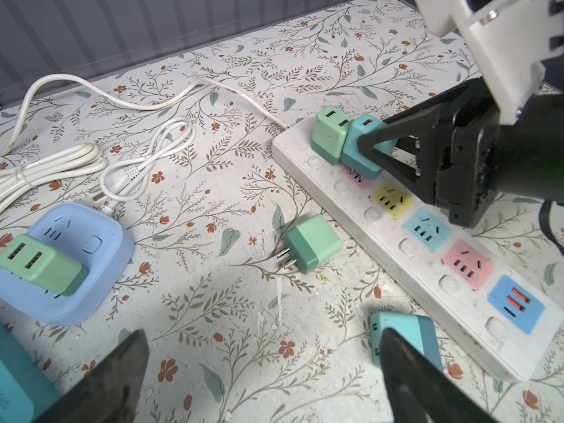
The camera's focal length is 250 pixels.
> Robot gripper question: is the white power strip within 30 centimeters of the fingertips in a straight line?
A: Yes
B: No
A
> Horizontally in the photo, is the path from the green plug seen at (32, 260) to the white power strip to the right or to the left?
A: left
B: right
B
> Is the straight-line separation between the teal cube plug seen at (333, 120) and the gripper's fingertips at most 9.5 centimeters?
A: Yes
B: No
B
